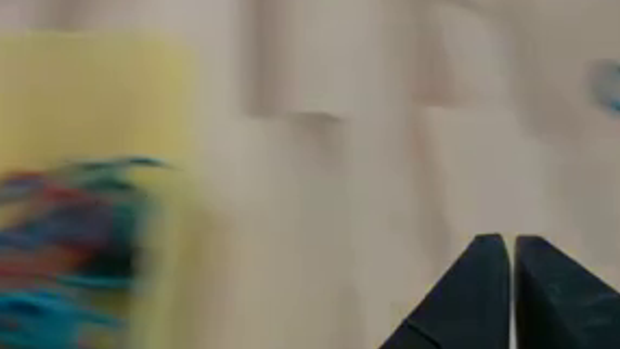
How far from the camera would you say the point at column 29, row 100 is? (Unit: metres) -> Somewhere near 0.316 m.
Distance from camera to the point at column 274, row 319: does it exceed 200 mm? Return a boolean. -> True
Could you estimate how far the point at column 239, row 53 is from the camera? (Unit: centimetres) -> Roughly 36.1 cm from the viewpoint.
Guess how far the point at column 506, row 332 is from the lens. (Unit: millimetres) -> 72 mm from the camera.
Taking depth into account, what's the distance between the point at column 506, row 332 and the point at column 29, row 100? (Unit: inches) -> Estimated: 11.1 in.
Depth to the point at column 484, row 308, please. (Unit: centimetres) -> The point at column 484, row 308 sits about 7.7 cm away.
